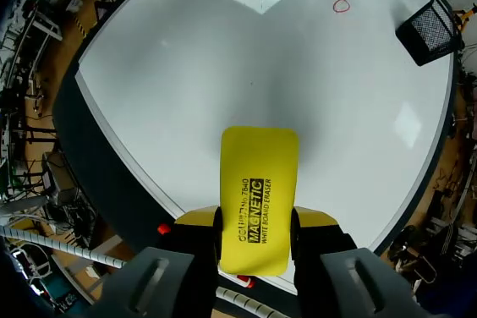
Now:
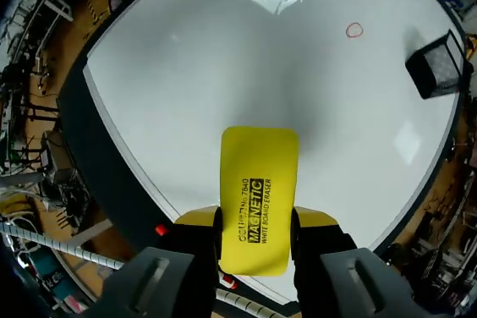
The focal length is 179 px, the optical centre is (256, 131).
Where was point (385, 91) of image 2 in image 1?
[379, 58]
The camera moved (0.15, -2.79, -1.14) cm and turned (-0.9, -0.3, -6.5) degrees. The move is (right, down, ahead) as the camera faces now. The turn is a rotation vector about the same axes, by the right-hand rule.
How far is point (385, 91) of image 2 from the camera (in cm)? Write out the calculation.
In image 1: (379, 58)
Lens distortion: too large to triangulate
Depth: about 19.7 cm
